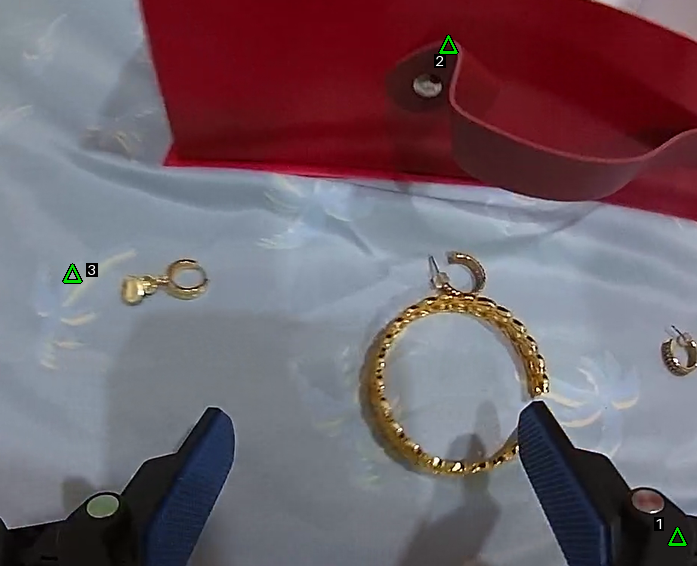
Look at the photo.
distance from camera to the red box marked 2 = 123 mm
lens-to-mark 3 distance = 151 mm
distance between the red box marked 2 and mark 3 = 150 mm
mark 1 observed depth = 55 mm
